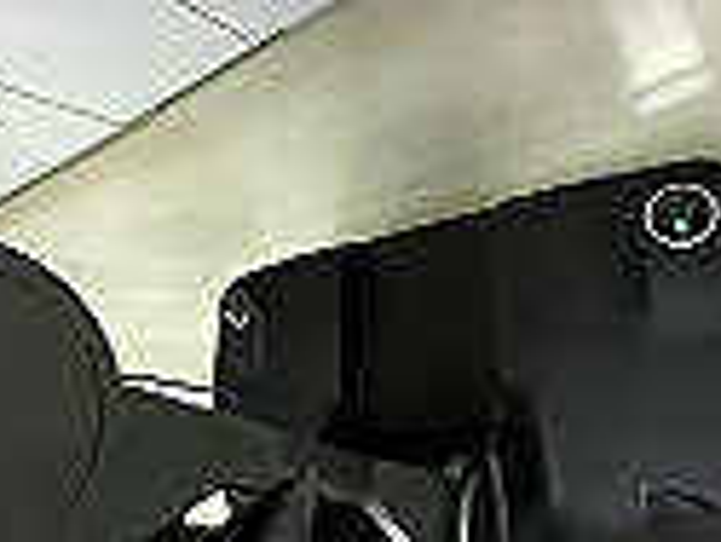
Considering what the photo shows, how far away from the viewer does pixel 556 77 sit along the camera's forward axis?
30.73 inches

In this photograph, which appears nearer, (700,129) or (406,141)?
(700,129)

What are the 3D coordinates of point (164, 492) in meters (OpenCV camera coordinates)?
(-0.096, 0.109, 0.264)

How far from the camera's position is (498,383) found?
498 mm

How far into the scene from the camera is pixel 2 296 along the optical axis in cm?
23.0

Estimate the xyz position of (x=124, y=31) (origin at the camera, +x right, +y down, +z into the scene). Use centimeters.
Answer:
(-43.4, -44.4, 99.7)

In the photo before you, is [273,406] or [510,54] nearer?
[273,406]

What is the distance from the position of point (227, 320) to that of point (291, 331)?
113 millimetres

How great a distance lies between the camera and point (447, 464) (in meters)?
0.446

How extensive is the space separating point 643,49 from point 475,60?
10.20 inches

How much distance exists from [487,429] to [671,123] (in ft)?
1.660

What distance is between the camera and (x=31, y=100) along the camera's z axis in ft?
3.994

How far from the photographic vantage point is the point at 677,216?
0.408 m

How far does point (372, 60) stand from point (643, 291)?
0.734 meters

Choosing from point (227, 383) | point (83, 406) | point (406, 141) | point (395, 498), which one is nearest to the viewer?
point (83, 406)

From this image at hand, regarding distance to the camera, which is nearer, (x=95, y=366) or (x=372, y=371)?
(x=95, y=366)

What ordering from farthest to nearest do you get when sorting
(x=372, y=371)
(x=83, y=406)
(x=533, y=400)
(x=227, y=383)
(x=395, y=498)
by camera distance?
(x=227, y=383) > (x=372, y=371) > (x=533, y=400) > (x=395, y=498) > (x=83, y=406)

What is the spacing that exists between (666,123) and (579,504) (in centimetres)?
53.9

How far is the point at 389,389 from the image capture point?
59.3 centimetres

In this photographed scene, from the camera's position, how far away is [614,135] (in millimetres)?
726

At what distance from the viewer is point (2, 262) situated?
0.233 metres

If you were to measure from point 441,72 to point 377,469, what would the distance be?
72.5 cm

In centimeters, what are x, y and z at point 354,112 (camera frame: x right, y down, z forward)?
(-0.9, -30.5, 99.9)
